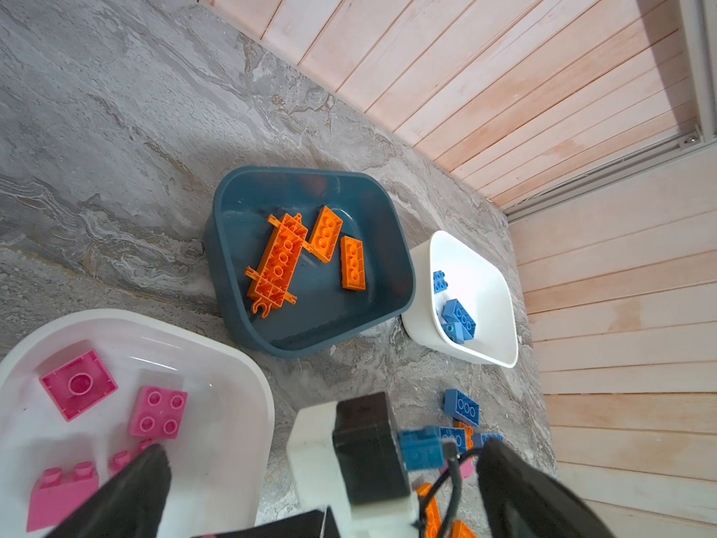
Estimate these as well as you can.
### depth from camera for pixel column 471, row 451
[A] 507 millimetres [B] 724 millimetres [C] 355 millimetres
C

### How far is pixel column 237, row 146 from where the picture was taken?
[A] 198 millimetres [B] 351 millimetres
B

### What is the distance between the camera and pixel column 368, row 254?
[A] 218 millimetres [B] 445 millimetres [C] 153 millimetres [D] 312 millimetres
B

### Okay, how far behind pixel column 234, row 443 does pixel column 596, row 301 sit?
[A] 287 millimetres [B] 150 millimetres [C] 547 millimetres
C

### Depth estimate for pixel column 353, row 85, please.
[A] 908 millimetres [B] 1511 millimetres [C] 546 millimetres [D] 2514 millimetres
C

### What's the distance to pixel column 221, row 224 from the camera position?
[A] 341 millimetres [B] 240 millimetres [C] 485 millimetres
B

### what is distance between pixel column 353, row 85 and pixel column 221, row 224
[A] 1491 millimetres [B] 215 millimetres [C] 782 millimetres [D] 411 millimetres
D

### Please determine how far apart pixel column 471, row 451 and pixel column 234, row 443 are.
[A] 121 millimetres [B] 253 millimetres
B

